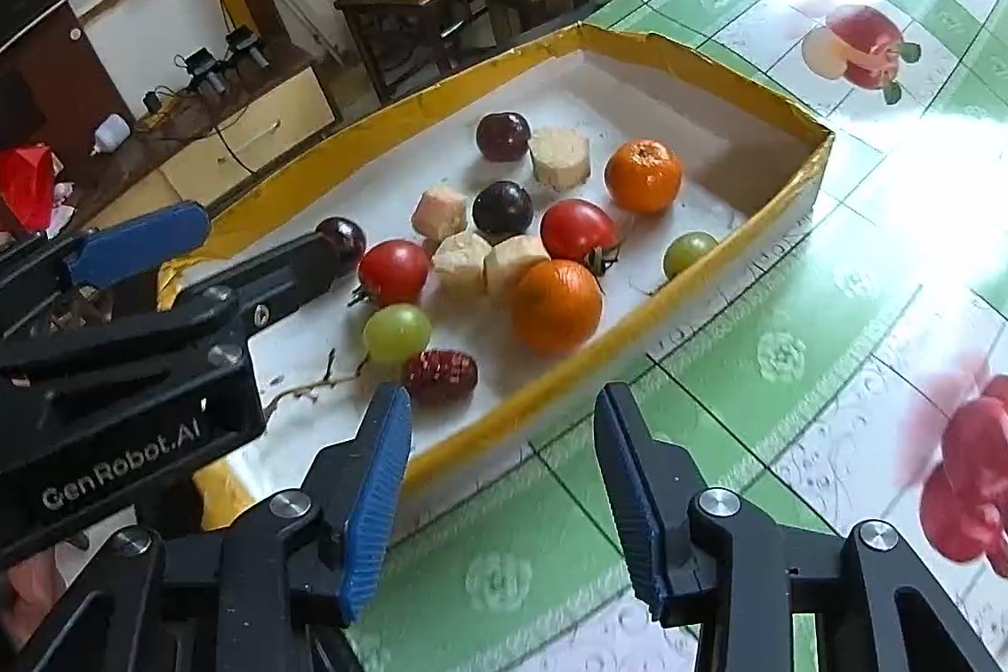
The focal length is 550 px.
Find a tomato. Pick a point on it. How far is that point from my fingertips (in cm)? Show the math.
Where the fingertips would meet: at (496, 412), depth ≈ 12.9 cm
Tomato: at (392, 273), depth ≈ 23.9 cm
Forward = object depth - fingertip depth = 23.9 - 12.9 = 11.0 cm
Right of the fingertips ≈ -4.5 cm
Down from the fingertips ≈ -3.1 cm
Total distance = √(forward² + right² + down²) = √(11.0² + (-4.5)² + (-3.1)²) = 12.3 cm
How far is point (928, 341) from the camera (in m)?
0.176
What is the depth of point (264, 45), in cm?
172.1
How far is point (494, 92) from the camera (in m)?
0.325
